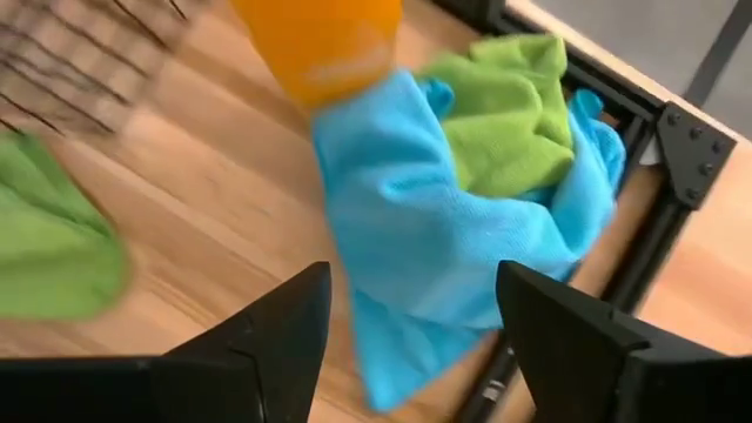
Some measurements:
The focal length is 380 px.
jaw tip to the turquoise towel @ (427, 235) distance (millimeters): 94
the lime green microfiber towel @ (61, 246) range from camera (millimeters): 264
the lime green microfiber towel @ (61, 246) horizontal side vs hand: left
